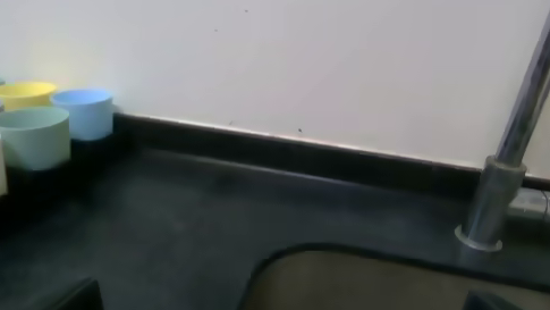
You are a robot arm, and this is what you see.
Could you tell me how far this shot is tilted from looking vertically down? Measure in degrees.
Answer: 65
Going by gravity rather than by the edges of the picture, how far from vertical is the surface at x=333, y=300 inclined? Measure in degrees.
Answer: 8
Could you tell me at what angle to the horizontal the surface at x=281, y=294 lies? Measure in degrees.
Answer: 82
